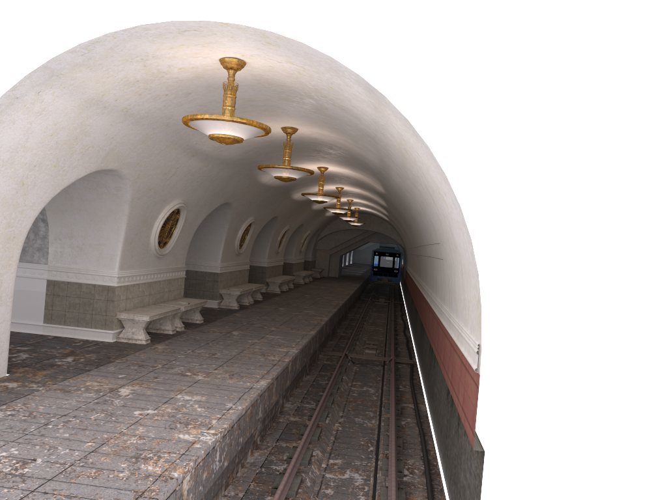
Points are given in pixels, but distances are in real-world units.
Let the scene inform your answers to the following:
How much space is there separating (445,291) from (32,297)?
718 cm

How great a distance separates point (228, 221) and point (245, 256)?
3175 mm

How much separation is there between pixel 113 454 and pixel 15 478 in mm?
820

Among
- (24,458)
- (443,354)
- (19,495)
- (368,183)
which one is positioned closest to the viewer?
(19,495)

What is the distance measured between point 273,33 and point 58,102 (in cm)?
266

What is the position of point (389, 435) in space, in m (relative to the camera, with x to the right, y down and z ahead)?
(0.88, 2.95, 9.15)

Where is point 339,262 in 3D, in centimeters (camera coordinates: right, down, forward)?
(40, 77, 3705)

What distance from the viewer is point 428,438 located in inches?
374

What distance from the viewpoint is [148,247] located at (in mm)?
11147

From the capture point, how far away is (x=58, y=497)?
423cm

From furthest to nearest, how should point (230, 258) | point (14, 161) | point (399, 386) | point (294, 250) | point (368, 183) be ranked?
point (294, 250) > point (230, 258) > point (368, 183) > point (399, 386) > point (14, 161)

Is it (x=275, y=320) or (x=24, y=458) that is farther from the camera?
(x=275, y=320)

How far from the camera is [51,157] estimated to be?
7051 millimetres

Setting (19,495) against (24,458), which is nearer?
(19,495)

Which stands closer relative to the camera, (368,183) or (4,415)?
(4,415)

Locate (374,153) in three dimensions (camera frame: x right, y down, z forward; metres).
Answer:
(0.68, -1.60, 9.63)

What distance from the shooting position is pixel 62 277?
10150 millimetres

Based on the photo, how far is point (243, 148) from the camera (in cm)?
1135

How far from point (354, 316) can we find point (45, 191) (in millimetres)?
18995

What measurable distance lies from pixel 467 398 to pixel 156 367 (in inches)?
188

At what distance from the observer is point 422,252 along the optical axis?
570 inches

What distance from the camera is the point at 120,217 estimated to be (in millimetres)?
9857

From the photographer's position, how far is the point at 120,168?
8674 mm
